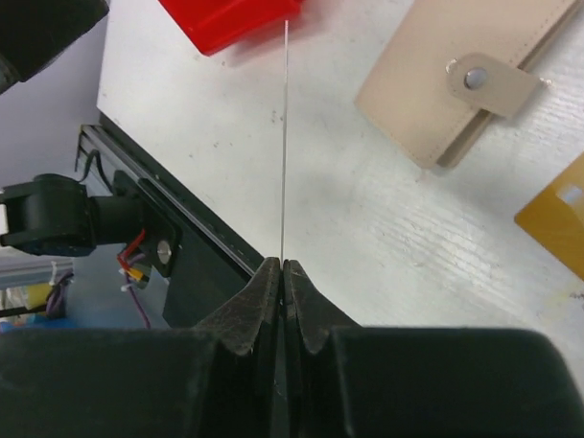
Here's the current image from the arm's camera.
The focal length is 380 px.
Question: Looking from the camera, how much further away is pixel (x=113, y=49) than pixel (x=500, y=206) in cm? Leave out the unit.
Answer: 37.0

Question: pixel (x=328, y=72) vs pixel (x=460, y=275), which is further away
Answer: pixel (x=328, y=72)

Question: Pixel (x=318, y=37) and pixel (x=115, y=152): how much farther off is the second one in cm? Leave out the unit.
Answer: 28.5

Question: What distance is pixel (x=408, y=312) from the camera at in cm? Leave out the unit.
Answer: 24.4

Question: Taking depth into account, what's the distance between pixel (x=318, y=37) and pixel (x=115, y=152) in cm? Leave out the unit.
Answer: 40.9

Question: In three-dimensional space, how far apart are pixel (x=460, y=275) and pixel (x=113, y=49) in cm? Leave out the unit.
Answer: 59.2

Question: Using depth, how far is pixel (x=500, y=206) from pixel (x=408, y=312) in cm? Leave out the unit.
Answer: 8.7

